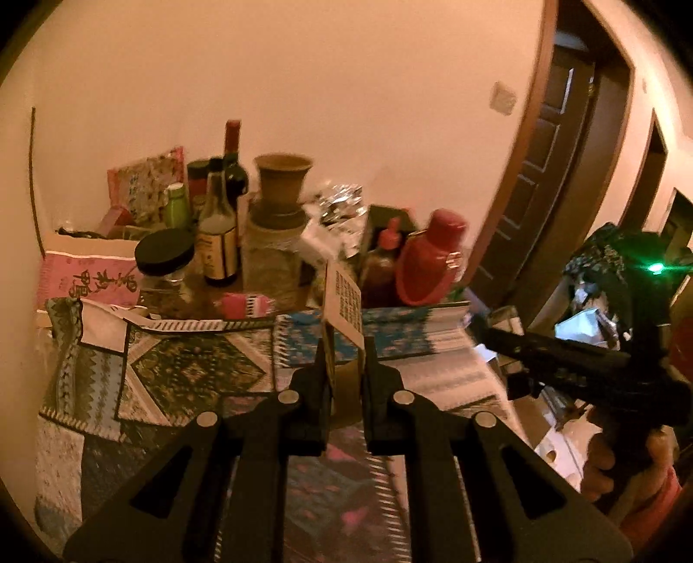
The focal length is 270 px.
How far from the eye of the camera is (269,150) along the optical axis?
51.0cm

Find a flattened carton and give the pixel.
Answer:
(342, 312)

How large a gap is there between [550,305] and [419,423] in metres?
1.698

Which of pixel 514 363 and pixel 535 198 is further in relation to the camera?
pixel 535 198

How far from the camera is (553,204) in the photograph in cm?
113.2

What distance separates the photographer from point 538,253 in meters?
1.291

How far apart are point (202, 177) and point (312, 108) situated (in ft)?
0.872

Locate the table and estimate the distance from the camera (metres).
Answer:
(182, 373), 0.297 metres

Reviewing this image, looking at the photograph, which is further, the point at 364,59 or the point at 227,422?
the point at 364,59

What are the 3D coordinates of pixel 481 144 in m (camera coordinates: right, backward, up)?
(0.371, -0.594, 0.368)

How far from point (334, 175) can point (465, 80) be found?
1.379 feet

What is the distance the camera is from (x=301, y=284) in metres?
0.457

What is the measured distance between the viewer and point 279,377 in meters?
0.331

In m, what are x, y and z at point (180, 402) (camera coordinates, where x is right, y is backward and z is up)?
(-0.211, -0.264, -0.158)

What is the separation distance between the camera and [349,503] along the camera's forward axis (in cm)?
21.5

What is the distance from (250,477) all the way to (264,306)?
13.78 inches

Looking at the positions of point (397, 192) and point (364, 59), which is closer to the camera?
point (364, 59)

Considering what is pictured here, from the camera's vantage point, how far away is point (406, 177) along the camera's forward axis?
62.4cm

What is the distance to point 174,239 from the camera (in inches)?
11.86
